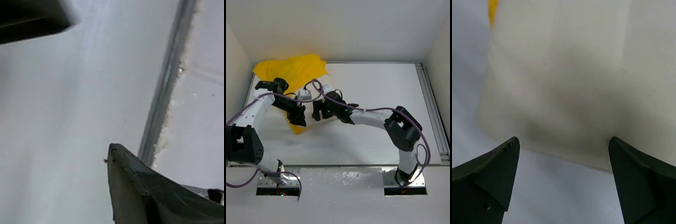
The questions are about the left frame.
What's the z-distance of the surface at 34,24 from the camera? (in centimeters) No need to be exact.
I'd say 16 centimeters.
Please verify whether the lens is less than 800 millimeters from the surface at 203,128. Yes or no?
yes
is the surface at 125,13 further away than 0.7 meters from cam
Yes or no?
no
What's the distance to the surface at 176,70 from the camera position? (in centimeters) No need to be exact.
It's about 37 centimeters away.
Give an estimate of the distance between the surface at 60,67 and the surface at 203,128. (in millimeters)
About 182 millimeters.
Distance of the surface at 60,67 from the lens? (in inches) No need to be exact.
I'd estimate 12 inches.
